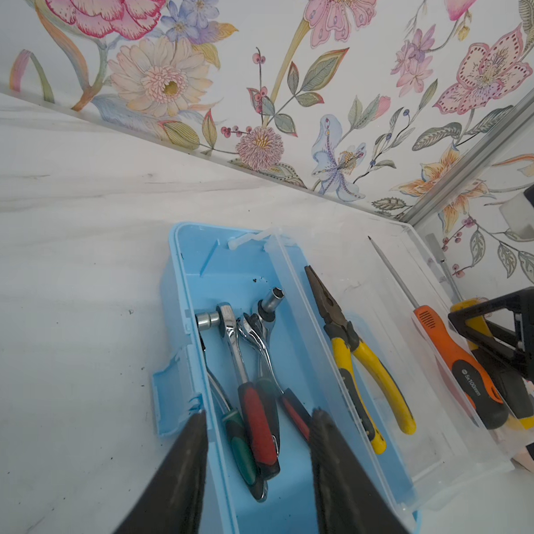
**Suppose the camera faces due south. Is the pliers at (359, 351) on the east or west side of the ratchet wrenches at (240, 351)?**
west

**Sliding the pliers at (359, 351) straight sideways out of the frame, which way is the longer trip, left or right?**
left

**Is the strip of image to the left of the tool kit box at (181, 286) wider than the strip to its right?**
no

